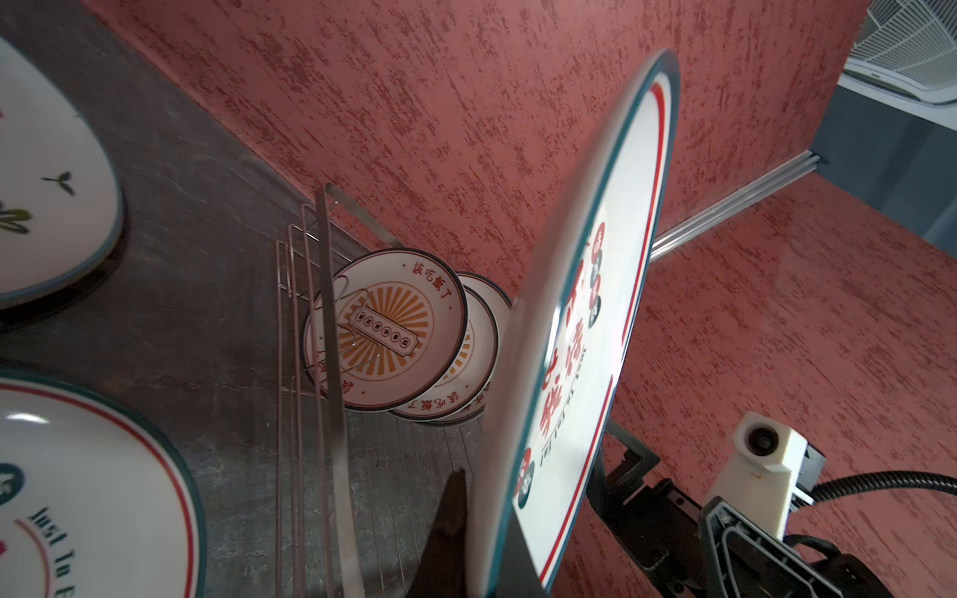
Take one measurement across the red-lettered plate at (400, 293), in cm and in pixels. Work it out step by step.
Actual size ≈ 17.2 cm
Edges: (397, 248), (408, 401)
Size in pixels = √((408 - 397)² + (401 - 248)²) = 153 px
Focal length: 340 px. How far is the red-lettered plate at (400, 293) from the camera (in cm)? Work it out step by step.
Depth = focal length × actual size / size in pixels = 340 × 17.2 / 153 = 38.2 cm
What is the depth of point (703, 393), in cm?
72.7
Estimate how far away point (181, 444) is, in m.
0.23
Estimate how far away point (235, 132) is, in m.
0.47
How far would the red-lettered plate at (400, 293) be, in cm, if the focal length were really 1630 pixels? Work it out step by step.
Depth = focal length × actual size / size in pixels = 1630 × 17.2 / 153 = 183.2 cm
